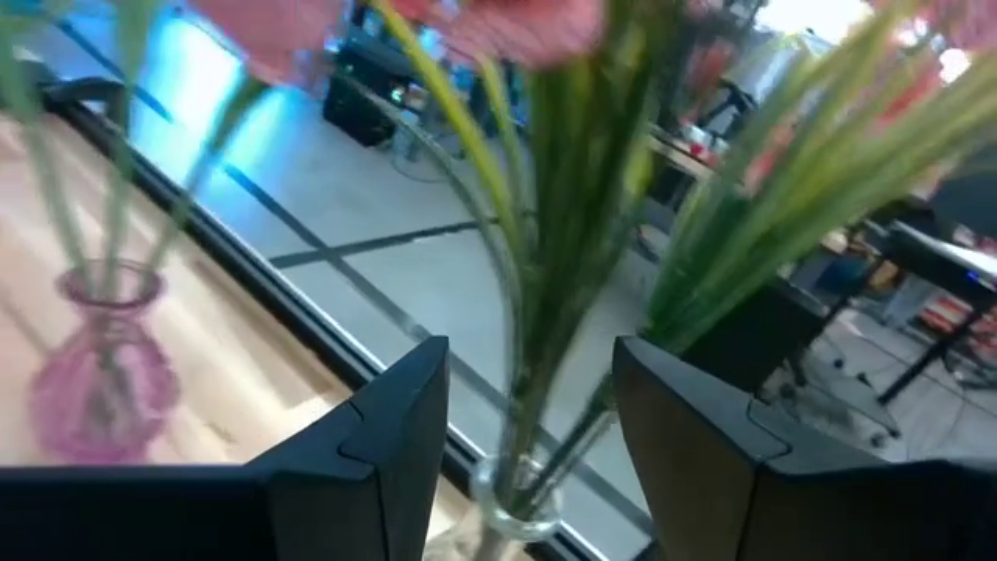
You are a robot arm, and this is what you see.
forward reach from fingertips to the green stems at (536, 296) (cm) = 3
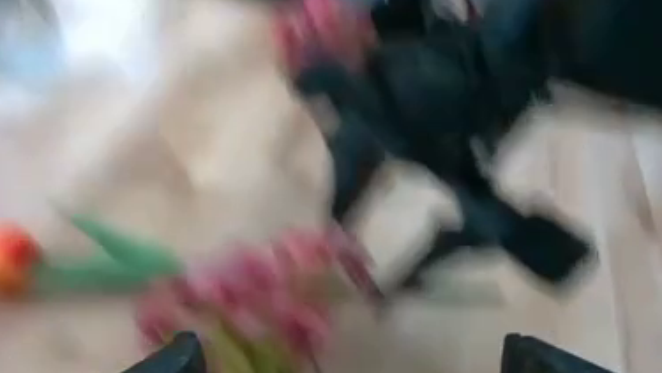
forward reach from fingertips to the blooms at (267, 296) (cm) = 14
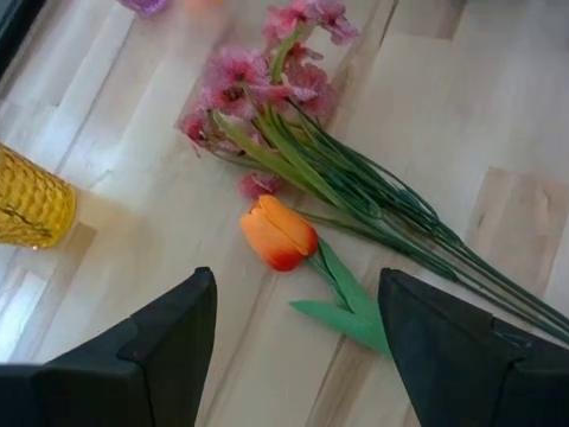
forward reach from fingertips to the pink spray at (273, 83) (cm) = 12
